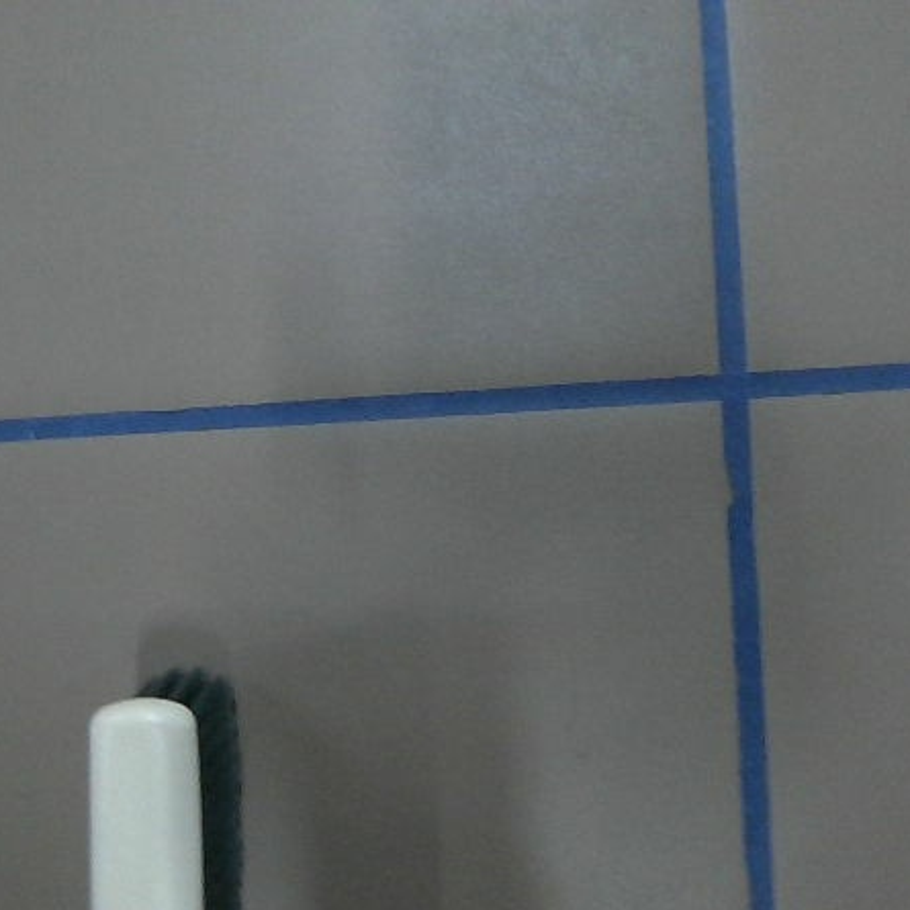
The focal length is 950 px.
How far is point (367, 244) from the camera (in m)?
0.390
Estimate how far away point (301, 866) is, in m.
0.373
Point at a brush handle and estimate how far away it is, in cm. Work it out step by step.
Position in the image: (146, 808)
Endpoints: (91, 839), (201, 839)
Size in pixels = 201 - 91 = 110 px
Physical size ≈ 3.9 cm
Distance = focal length · physical size / size in pixels = 950 · 3.9 / 110 = 33.7 cm
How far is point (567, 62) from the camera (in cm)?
38.2
